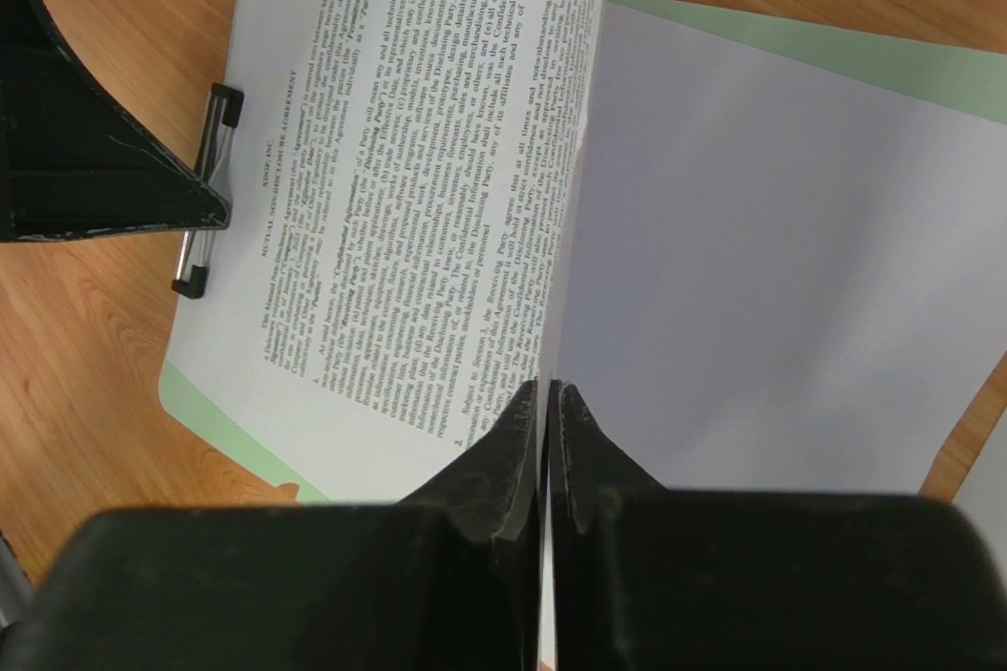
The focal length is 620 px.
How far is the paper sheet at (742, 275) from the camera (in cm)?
17.9
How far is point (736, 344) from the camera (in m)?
0.19
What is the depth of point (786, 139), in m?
0.18
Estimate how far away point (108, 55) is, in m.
0.32
